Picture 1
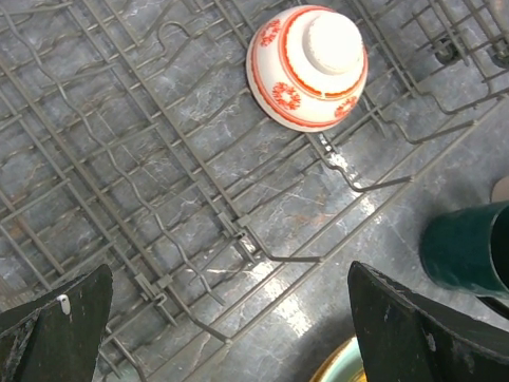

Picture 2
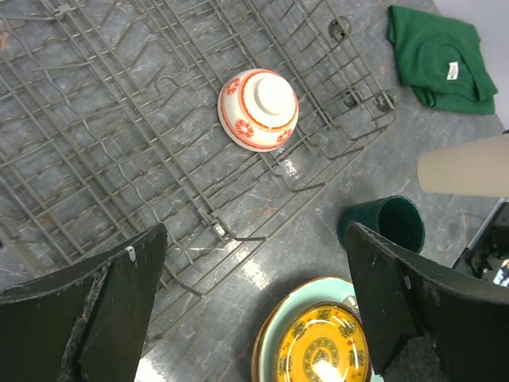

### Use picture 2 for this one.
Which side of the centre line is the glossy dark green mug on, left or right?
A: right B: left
A

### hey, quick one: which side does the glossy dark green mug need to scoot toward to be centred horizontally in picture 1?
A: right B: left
B

